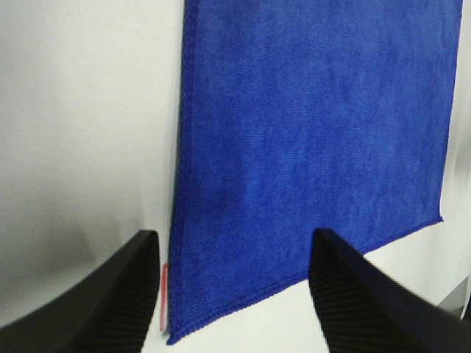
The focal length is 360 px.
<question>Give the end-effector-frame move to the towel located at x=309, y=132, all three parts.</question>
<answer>4.4 centimetres right, 1.4 centimetres up and 9.5 centimetres forward</answer>
